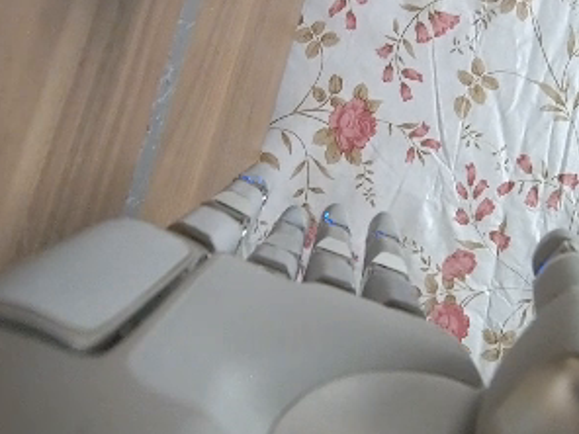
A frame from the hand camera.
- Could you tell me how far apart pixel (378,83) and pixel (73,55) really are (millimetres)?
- 389 mm
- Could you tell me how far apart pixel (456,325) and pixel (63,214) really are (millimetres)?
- 432 mm
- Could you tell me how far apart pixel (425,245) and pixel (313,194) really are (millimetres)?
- 143 mm
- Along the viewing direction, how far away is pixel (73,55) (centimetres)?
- 17.2 cm
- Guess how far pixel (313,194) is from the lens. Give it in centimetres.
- 51.1 cm
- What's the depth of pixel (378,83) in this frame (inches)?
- 19.7 in
